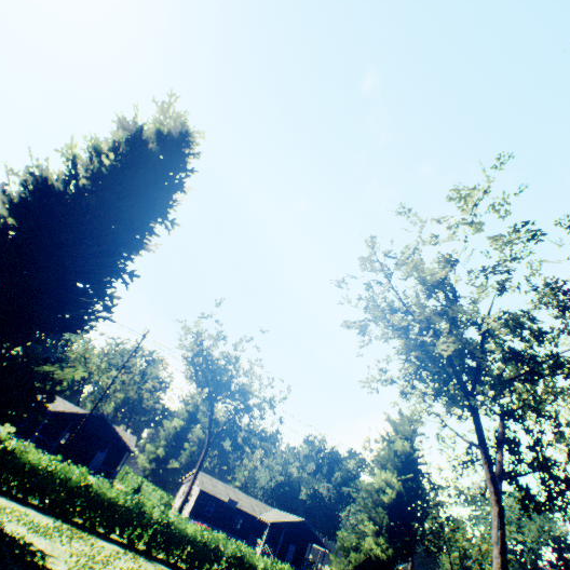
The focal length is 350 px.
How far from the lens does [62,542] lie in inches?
535

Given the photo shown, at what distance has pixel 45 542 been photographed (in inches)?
508

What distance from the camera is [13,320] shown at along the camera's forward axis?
1288 cm

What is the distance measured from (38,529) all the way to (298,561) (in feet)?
174

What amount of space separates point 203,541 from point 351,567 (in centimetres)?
1136

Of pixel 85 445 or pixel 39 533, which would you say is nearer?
pixel 39 533

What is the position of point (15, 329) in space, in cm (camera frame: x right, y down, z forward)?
(-1053, 175, 1350)

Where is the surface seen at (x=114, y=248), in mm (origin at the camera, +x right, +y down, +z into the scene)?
(-7524, -1606, 15330)

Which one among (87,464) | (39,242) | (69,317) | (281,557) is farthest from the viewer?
(281,557)

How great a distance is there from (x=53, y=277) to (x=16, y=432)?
40273 mm

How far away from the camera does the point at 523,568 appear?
254 feet

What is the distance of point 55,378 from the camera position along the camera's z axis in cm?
1536

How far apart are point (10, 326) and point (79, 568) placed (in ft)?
29.4

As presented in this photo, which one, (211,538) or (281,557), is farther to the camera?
(281,557)

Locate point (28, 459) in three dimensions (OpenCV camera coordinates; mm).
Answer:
(-13440, 9153, 18032)

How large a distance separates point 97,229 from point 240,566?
20819 mm

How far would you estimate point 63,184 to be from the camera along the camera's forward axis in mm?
15313

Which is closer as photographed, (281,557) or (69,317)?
(69,317)

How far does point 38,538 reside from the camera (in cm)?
1298

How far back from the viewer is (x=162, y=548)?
19.4 meters

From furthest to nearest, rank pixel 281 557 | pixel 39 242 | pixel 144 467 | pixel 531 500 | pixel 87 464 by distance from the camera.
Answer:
pixel 144 467 > pixel 281 557 > pixel 87 464 > pixel 531 500 > pixel 39 242

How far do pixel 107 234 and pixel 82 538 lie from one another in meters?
13.9

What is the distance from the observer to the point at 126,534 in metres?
19.8
